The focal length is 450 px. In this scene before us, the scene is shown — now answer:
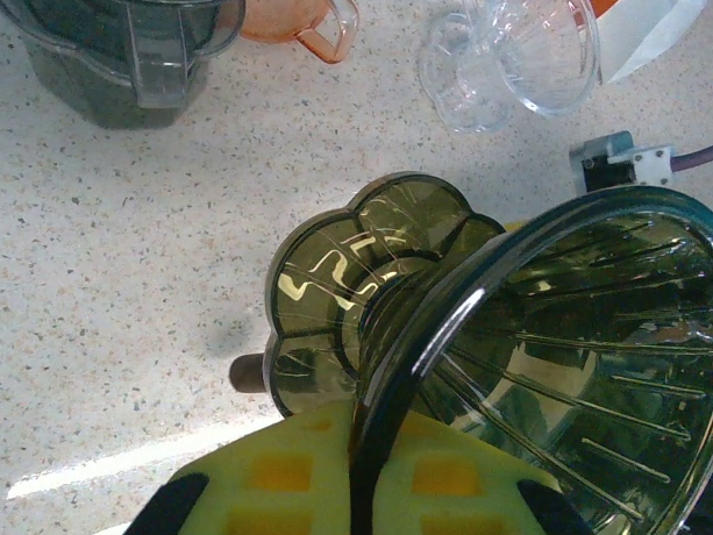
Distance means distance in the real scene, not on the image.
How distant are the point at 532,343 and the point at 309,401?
7.5 cm

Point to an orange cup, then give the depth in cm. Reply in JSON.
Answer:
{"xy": [298, 12], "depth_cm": 30.3}

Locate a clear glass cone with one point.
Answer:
(518, 48)

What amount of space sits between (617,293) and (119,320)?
25.3 cm

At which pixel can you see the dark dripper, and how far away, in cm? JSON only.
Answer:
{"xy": [541, 369], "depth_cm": 14.8}

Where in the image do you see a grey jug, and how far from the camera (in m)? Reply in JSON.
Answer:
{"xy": [112, 54], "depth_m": 0.172}

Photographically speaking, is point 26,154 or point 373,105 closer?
point 26,154

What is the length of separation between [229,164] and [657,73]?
0.48 metres

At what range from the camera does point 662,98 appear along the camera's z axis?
0.49 m

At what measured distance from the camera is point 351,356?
0.14 metres

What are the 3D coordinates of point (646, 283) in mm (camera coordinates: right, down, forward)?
(82, 4, 127)

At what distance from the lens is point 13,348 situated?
0.24m

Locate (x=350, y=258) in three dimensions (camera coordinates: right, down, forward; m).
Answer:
(-0.002, -0.003, 0.141)

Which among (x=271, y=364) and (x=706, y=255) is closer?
(x=706, y=255)

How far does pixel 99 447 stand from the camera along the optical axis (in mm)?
260

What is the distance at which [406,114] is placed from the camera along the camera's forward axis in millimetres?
348

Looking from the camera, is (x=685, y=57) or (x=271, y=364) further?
(x=685, y=57)

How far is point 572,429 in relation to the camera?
14.0 centimetres

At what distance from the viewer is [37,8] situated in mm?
161

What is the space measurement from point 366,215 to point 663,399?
0.329 feet

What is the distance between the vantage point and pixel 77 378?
254 mm
